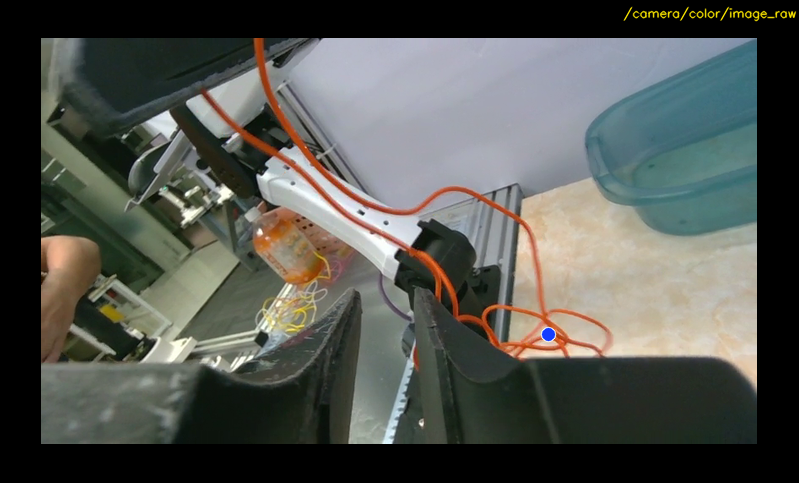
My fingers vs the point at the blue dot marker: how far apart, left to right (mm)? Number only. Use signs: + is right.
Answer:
169
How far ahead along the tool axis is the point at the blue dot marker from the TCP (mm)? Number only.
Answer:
103
